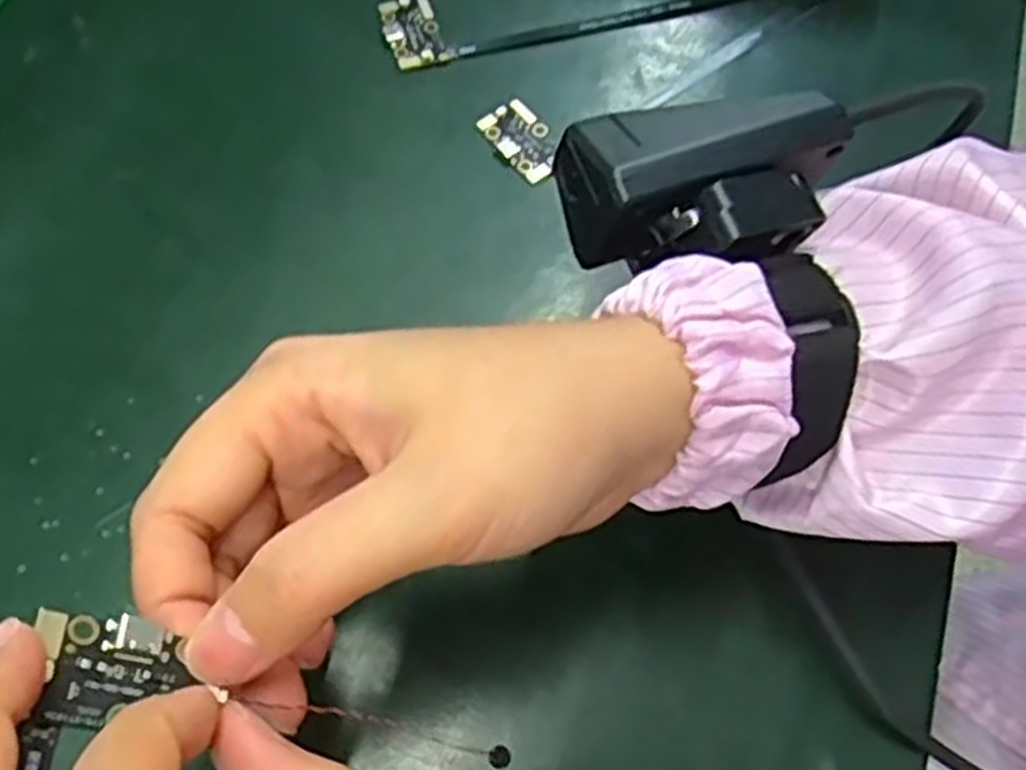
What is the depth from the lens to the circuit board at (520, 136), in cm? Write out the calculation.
Edge pixels: (494, 108), (549, 177)
Real span across the view ≈ 3.3 cm
Span in pixels = √((549 - 494)² + (177 - 108)²) = 88 px
Focal length ≈ 920 px
Distance from the camera = focal length × real span / span in pixels = 920 × 3.3 / 88 = 34.5 cm
